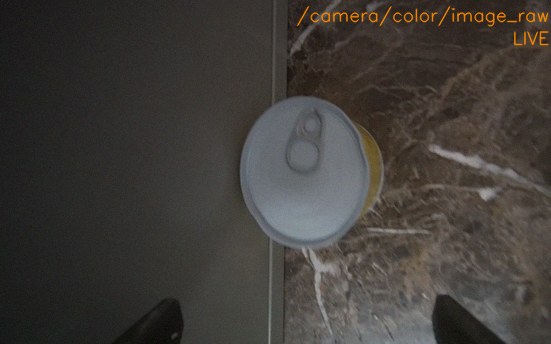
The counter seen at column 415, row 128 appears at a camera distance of 6 inches.
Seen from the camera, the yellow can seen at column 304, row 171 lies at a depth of 6 inches.
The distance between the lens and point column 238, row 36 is 6 inches.
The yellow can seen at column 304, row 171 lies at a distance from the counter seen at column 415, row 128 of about 3 inches.
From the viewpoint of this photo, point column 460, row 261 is 6 inches away.
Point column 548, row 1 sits 5 inches from the camera.
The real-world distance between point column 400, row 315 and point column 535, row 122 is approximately 5 inches.
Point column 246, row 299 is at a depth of 7 inches.
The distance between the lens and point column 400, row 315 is 7 inches.
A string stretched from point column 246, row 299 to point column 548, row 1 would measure 10 inches.
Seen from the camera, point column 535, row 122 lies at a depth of 5 inches.
